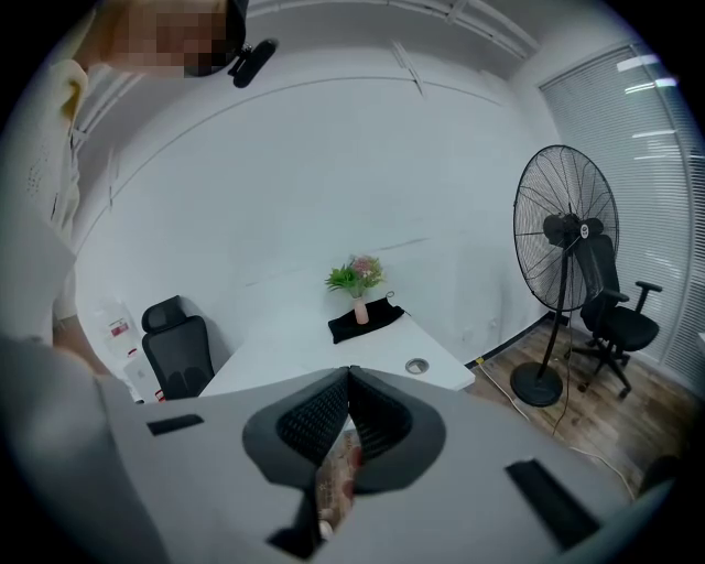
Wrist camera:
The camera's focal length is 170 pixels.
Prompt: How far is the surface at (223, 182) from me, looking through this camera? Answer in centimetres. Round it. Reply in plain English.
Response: The surface at (223, 182) sits 64 cm from the camera.

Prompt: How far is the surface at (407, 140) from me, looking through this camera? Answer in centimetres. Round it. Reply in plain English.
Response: The surface at (407, 140) sits 71 cm from the camera.

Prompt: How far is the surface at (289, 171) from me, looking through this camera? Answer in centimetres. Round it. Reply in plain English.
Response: The surface at (289, 171) sits 68 cm from the camera.

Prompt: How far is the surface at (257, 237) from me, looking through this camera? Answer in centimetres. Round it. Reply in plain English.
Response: The surface at (257, 237) sits 73 cm from the camera.

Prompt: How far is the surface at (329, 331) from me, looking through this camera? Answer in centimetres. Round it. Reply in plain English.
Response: The surface at (329, 331) sits 75 cm from the camera.

